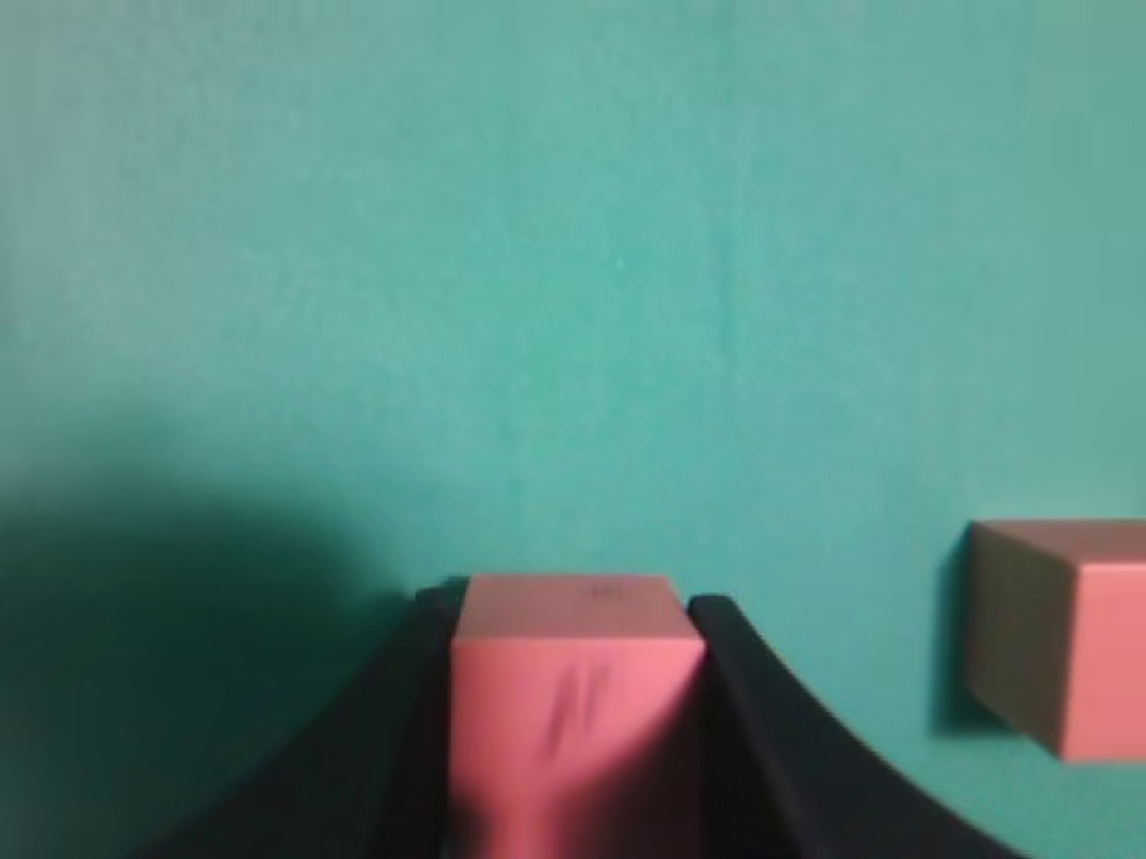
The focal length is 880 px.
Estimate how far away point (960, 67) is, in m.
0.144
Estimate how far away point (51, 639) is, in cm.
14.7
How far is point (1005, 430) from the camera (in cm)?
15.1
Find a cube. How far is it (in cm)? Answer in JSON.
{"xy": [1060, 636], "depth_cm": 13.1}
